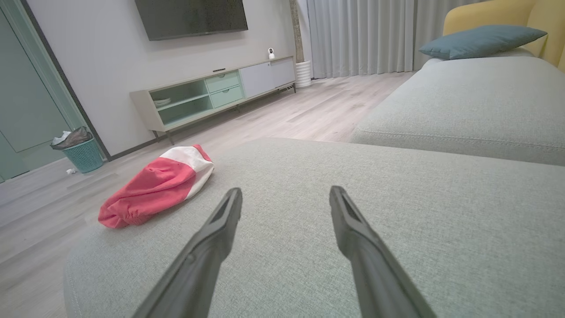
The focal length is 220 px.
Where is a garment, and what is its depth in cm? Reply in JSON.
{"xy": [158, 185], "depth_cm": 33.4}
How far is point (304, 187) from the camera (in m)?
0.305
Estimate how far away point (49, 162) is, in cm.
203.1
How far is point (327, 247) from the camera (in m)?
0.209
